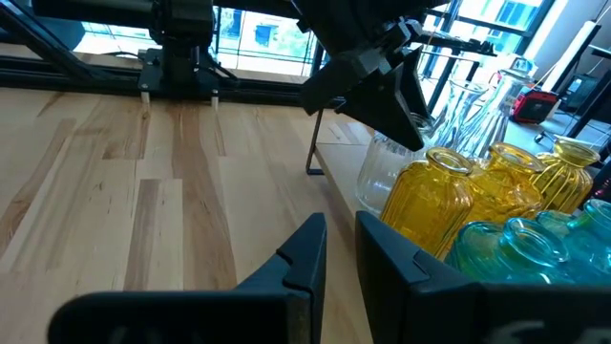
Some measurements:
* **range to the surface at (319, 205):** 38 cm.
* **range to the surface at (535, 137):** 337 cm.
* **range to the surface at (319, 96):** 21 cm.
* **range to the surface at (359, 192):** 33 cm.
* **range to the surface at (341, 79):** 20 cm.
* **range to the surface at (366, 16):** 24 cm.
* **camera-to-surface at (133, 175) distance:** 35 cm.
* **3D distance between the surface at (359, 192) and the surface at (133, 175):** 26 cm.
